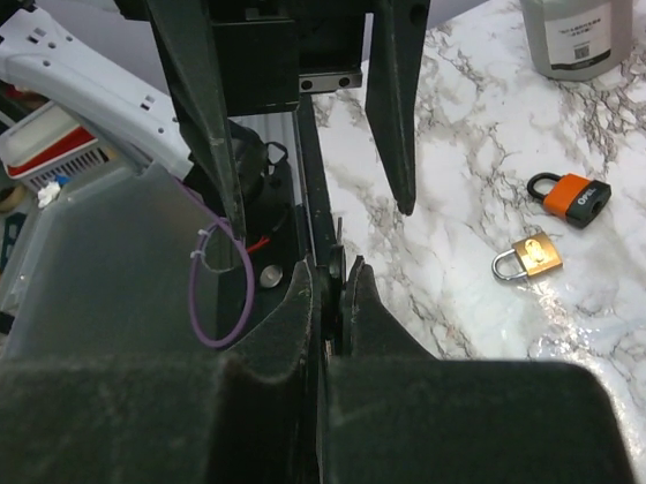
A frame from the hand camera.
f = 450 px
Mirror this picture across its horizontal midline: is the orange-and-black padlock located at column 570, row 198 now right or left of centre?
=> right
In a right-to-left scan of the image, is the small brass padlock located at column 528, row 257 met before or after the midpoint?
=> before
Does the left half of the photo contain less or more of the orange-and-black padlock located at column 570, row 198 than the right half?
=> less
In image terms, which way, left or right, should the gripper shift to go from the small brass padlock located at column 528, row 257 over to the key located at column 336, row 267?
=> left
